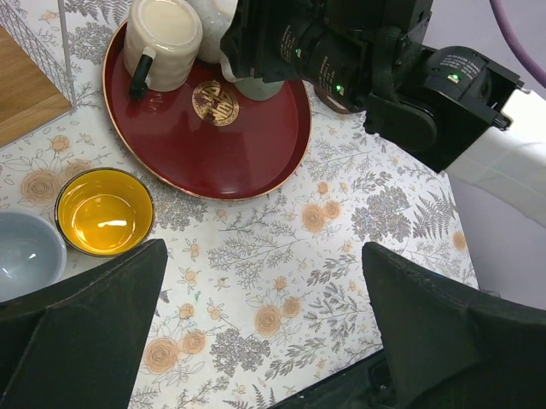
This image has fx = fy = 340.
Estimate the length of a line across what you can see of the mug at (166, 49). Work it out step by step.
True size ≈ 9.1 cm
Edge pixels: (124, 49), (198, 49)
Apparent size = 198 - 124 = 74 px
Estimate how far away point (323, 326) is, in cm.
50.7
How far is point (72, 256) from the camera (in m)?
0.374
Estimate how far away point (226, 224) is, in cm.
46.6
